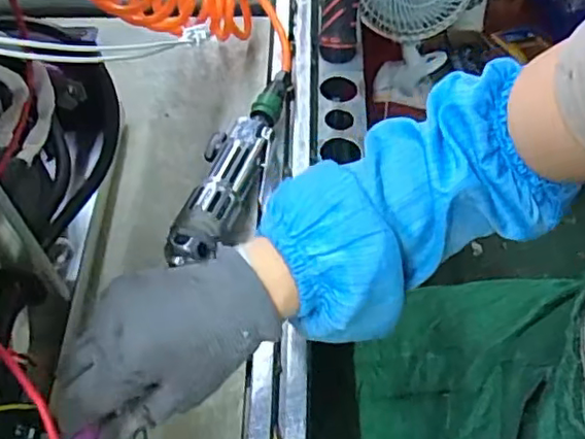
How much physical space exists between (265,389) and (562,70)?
28.6cm

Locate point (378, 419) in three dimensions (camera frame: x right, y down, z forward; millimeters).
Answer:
(78, 183, 558)

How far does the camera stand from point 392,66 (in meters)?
1.10

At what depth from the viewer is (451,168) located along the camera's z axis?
0.36 metres

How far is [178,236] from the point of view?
47.2 cm

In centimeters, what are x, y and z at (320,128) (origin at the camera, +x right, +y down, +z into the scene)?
(2.9, -9.2, 61.8)

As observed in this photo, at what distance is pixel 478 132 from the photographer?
353 mm

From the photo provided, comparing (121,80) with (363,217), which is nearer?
(363,217)

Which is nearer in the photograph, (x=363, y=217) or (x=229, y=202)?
(x=363, y=217)

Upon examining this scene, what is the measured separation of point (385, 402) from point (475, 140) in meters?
0.30

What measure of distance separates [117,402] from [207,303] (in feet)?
0.22

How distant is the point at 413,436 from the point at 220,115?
0.35 metres

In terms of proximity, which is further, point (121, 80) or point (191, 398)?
point (121, 80)

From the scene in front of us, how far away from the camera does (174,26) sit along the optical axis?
1.858 feet

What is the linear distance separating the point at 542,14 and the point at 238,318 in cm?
112.8

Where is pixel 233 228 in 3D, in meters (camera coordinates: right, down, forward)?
(-0.048, 0.007, 0.506)

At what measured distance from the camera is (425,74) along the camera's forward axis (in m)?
1.08

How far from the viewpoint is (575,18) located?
1.20m

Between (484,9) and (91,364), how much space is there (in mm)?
1100

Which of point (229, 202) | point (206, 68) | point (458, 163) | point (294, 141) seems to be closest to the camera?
point (458, 163)

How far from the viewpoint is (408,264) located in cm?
39.4

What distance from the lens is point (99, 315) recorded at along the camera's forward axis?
0.32m

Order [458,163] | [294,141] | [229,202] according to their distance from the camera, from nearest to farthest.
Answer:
[458,163] < [229,202] < [294,141]
